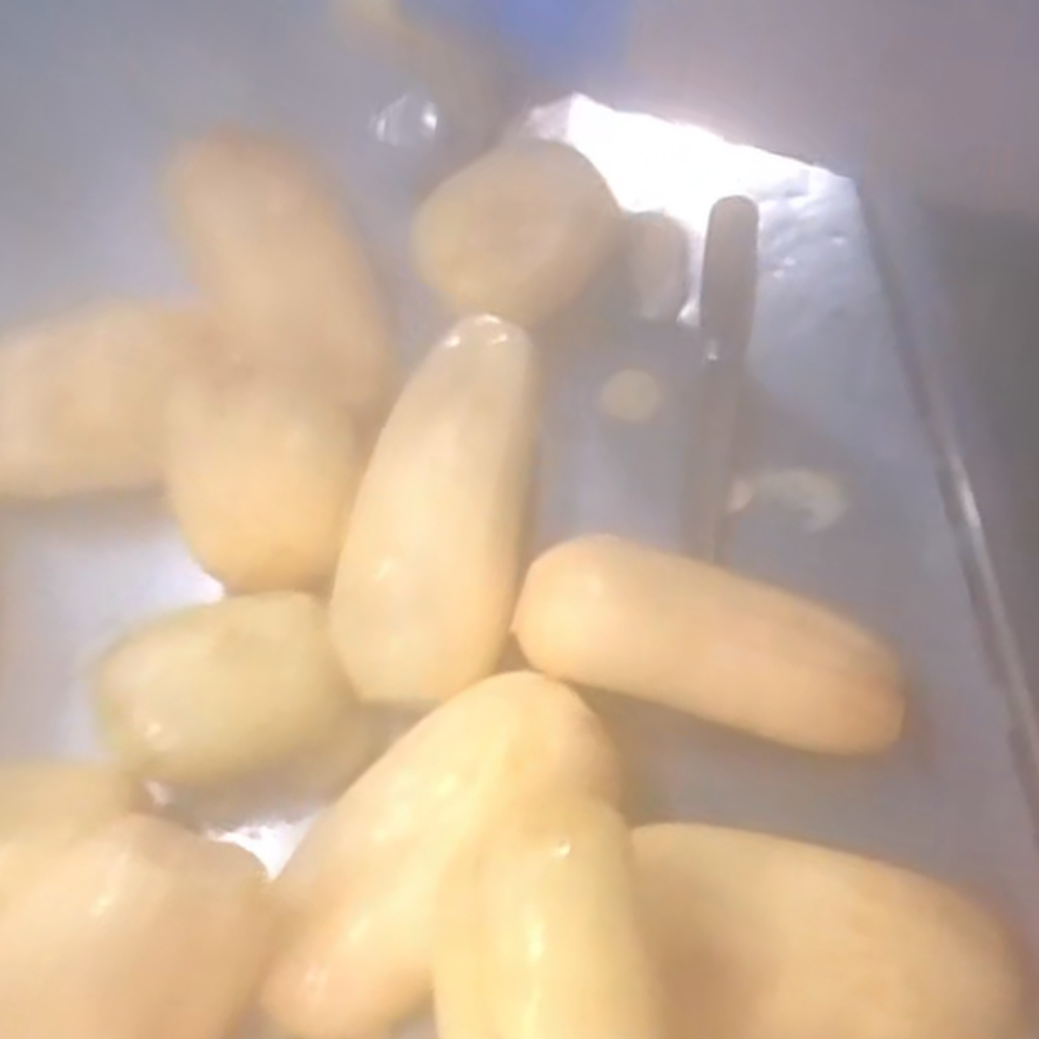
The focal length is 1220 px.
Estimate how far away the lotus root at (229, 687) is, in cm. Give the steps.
Edges: (93, 708), (361, 708)
Actual size: about 11.0 cm
Apparent size = 361 - 93 = 268 px
Depth = focal length * actual size / apparent size = 1220 * 11.0 / 268 = 50.1 cm
